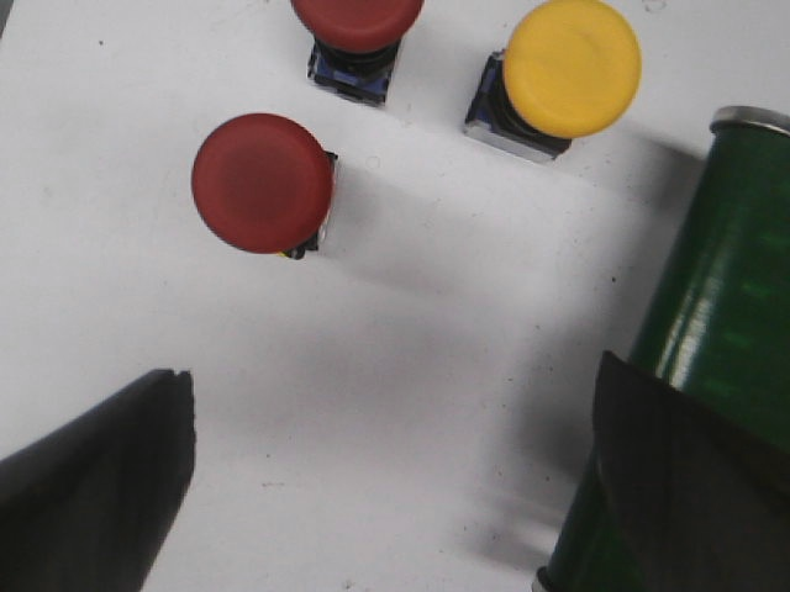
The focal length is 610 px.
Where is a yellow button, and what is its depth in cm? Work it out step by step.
Pixel: (572, 73)
Edge pixels: (504, 69), (640, 69)
Size in the image = 640 - 504 = 136 px
True size ≈ 3.7 cm
Distance = focal length · true size / size in the image = 610 · 3.7 / 136 = 16.6 cm
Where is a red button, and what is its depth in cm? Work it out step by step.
Pixel: (262, 173)
Edge pixels: (191, 183), (332, 183)
Size in the image = 332 - 191 = 141 px
True size ≈ 3.8 cm
Distance = focal length · true size / size in the image = 610 · 3.8 / 141 = 16.4 cm
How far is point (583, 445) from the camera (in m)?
0.251
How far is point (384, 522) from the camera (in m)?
0.250
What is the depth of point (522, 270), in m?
0.246
